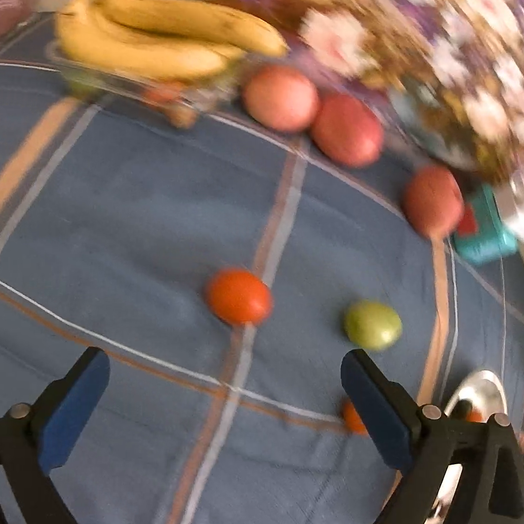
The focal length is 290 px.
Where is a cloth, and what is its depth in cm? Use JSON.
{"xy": [123, 216], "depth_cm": 20.2}
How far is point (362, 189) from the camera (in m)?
0.27
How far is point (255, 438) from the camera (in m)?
0.18
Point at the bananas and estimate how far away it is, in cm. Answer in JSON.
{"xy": [161, 40], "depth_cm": 19.3}
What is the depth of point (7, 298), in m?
0.16
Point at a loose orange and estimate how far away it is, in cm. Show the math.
Pixel: (239, 295)
Edge pixels: (213, 276), (263, 319)
Apparent span = sqrt((263 - 213)**2 + (319 - 276)**2) = 66 px
True span ~ 4.2 cm
Distance = focal length * true span / apparent span = 290 * 4.2 / 66 = 18.5 cm
